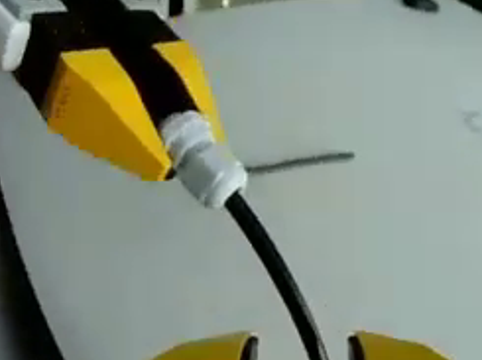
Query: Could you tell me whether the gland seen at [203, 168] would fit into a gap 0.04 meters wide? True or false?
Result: true
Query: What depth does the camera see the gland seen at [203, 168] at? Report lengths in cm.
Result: Its depth is about 12.4 centimeters.
